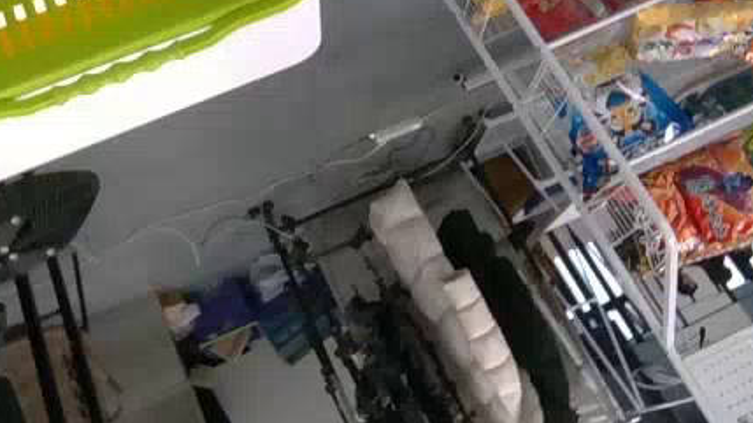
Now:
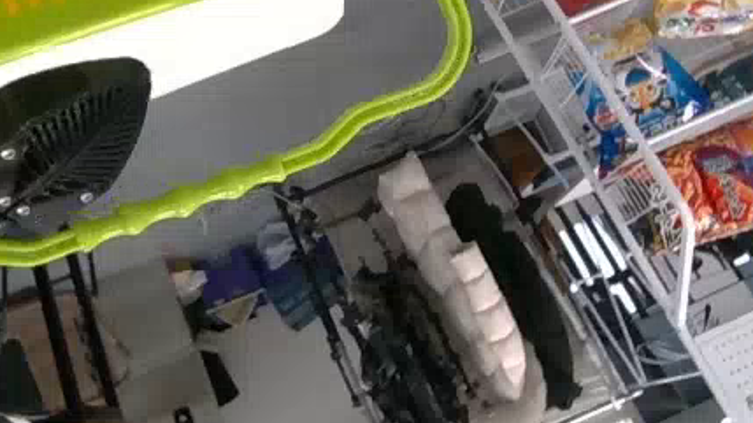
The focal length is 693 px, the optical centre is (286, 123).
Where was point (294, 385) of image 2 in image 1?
[289, 419]
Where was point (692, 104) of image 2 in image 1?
[672, 125]
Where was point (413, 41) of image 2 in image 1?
[400, 69]
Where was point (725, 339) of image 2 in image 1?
[714, 360]
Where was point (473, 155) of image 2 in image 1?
[464, 182]
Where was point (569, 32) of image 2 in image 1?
[549, 57]
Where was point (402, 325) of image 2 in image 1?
[396, 353]
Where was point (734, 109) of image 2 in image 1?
[713, 129]
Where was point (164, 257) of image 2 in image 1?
[155, 291]
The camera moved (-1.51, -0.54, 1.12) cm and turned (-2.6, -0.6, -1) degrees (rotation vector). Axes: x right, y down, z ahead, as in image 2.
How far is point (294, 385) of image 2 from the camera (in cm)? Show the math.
In image 1: (289, 419)
Lens distortion: small
With the camera's turn undone = (289, 419) rotated by (2.6, 0.6, 1) degrees = (291, 383)
Disparity in x = 291 - 294 = -3 px, too small to triangulate
Depth: about 471.3 cm
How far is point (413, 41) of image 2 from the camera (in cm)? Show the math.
In image 1: (400, 69)
Lens distortion: small
With the camera's turn undone = (400, 69) rotated by (2.6, 0.6, 1) degrees = (409, 39)
Disparity in x = 409 - 413 = -4 px, too small to triangulate
Depth: about 272.2 cm
